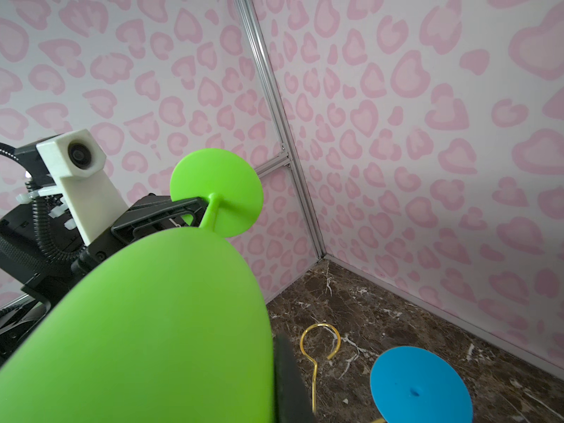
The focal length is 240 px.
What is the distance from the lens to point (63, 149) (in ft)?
0.541

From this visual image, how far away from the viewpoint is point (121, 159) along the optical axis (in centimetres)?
57.9

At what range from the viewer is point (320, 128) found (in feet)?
2.215

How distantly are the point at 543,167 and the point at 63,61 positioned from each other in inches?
35.49

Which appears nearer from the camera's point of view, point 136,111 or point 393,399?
point 393,399

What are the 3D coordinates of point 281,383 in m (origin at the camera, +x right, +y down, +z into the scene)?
(0.000, 0.046, 0.068)

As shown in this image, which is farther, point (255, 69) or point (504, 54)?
point (255, 69)

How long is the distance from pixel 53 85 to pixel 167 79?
24.1cm

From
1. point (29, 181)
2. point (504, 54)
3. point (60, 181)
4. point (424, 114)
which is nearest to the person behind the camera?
point (60, 181)

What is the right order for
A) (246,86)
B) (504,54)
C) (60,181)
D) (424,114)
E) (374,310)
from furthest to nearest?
(246,86), (374,310), (424,114), (504,54), (60,181)

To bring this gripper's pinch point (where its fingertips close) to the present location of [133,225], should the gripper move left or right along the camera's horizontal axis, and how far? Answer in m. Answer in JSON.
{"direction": "left", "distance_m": 0.113}

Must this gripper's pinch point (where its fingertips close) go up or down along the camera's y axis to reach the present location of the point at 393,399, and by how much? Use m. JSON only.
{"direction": "down", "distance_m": 0.105}

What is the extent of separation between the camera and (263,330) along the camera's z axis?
71 mm

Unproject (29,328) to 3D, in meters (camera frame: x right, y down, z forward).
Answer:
(-0.251, 0.108, 0.220)

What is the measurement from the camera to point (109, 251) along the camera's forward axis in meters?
0.179

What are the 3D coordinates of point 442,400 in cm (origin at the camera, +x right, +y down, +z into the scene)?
(13.3, 14.8, 20.5)

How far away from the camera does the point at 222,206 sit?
18.9 cm

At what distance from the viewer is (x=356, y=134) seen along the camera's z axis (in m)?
0.587

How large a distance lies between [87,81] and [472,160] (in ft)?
2.642

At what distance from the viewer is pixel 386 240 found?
66.5cm

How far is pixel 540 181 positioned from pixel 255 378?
50.0 cm

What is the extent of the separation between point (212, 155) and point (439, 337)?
62.7 cm

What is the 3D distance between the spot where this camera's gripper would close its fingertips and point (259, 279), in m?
0.790

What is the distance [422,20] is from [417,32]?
15 mm

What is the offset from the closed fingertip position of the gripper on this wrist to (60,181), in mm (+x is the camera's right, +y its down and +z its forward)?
(-159, -72, 73)

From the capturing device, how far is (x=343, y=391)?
0.514 meters
